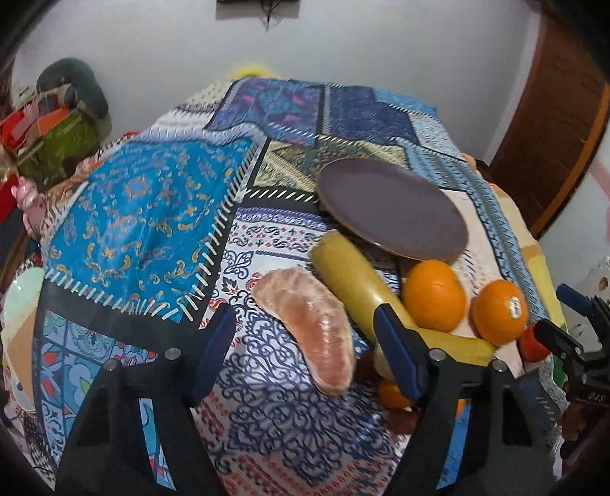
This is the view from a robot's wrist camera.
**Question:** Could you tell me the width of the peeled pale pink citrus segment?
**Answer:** 4.4 centimetres

